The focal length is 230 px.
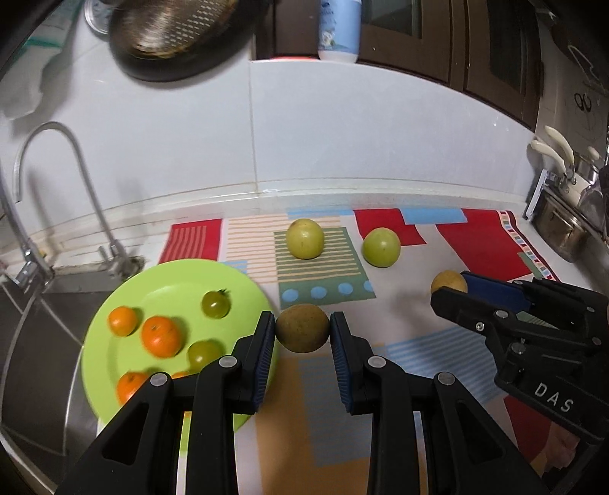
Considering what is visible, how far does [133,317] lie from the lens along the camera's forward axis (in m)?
0.193

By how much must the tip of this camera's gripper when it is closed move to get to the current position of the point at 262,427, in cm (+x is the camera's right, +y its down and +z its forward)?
(-3.1, 9.8, 1.7)

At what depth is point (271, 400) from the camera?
167 mm

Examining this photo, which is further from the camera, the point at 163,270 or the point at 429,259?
the point at 429,259

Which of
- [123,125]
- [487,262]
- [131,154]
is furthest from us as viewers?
[487,262]

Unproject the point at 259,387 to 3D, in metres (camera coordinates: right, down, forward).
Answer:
(-0.015, 0.045, 0.073)

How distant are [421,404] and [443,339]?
183 millimetres

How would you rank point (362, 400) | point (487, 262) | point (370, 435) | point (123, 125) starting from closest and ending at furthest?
point (362, 400) → point (370, 435) → point (123, 125) → point (487, 262)

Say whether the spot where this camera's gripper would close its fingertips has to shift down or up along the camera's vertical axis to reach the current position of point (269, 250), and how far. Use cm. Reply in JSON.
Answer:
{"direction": "up", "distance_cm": 4.5}

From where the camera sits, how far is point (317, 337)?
110mm

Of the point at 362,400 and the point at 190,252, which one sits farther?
the point at 190,252

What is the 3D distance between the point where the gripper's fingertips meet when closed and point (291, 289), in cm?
13.1

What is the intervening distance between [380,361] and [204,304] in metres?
0.182

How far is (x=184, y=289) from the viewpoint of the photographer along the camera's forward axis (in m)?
0.244

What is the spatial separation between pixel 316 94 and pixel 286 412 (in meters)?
0.361

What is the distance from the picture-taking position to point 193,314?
8.78 inches

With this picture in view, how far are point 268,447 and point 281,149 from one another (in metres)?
0.347

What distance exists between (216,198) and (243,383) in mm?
318

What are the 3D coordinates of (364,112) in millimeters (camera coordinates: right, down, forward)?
(90, -211, 282)

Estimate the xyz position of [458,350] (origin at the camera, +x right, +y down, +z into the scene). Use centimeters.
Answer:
(16.5, 9.7, 19.3)

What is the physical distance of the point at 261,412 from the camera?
0.158m

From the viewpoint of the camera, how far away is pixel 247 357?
0.270ft

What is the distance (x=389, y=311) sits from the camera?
0.776ft

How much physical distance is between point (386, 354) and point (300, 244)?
0.510 ft

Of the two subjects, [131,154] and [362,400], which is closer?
[362,400]

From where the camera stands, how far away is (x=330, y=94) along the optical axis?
26.0 cm

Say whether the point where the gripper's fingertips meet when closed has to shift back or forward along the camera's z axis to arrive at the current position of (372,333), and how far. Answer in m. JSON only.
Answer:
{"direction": "forward", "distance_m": 0.086}
